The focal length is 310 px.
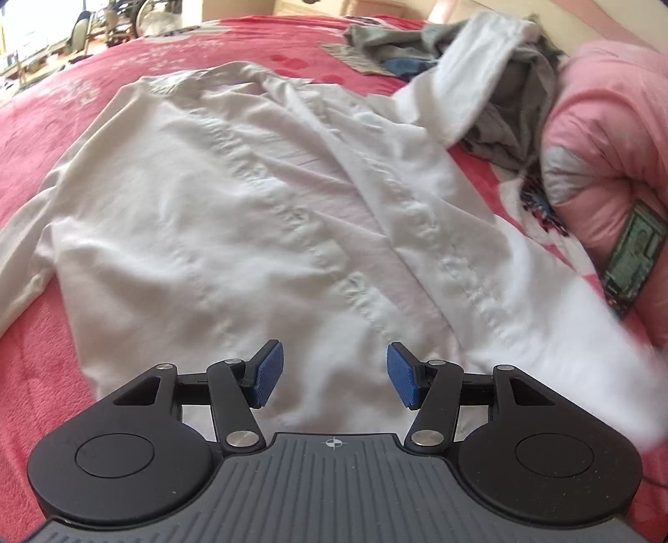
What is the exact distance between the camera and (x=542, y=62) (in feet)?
1.034

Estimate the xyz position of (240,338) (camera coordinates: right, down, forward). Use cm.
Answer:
(-5.6, 3.7, 17.7)

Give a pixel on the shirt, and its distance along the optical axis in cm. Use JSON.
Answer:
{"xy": [217, 217], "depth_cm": 22.3}

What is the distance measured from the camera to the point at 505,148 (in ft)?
1.301

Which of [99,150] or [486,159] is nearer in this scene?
[99,150]

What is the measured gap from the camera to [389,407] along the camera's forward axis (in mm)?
180

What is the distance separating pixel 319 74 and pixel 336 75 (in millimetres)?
30

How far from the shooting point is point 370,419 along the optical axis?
173 mm

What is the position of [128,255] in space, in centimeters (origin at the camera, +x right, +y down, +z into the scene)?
(-14.7, -1.5, 18.8)

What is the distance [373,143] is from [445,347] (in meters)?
0.221

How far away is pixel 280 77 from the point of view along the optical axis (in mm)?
358

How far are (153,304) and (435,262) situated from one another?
0.209 m

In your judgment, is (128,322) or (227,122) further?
(227,122)

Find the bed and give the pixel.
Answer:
(50,138)

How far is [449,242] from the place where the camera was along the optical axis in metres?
0.256

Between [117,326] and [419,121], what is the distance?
0.375 m

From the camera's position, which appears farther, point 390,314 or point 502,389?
point 390,314

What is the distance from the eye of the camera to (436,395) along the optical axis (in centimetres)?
8.2

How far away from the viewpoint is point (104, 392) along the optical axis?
5.53 inches
